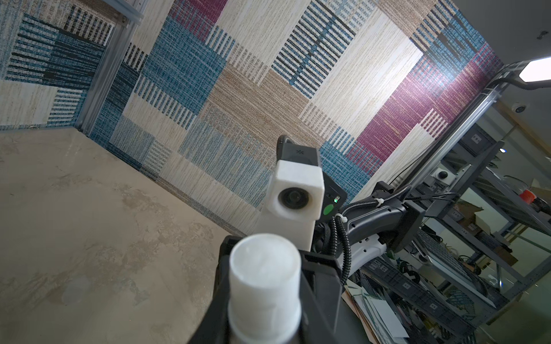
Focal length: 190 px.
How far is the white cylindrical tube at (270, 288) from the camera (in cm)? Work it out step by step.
Actual size ≈ 2.1 cm
Opposite edges: (230, 288), (299, 288)
Apparent size = 299 - 230 = 69 px
Distance = focal length · actual size / apparent size = 190 · 2.1 / 69 = 5.8 cm
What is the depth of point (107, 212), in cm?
45.0
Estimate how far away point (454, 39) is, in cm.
56.9
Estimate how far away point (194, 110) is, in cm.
64.5
